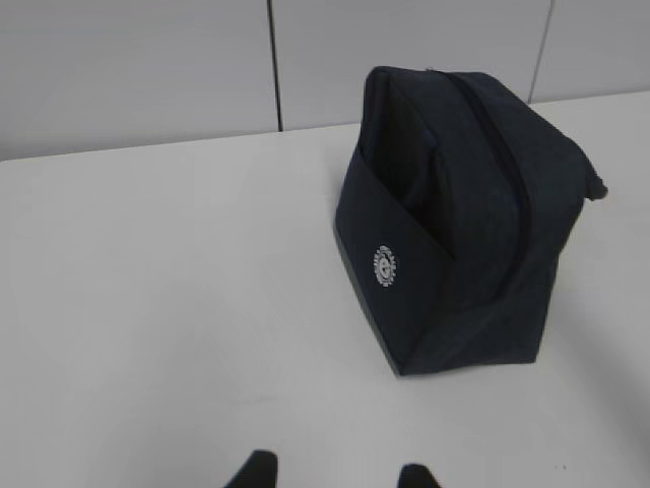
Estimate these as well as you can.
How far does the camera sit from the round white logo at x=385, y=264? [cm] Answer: about 38.9 cm
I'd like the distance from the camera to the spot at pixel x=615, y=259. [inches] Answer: about 19.7 in
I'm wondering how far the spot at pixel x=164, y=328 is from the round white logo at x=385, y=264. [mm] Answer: about 200 mm
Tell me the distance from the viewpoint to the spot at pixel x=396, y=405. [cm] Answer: about 37.8 cm
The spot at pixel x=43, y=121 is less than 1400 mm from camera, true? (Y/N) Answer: Y
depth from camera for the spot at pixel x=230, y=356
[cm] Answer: about 41.1 cm
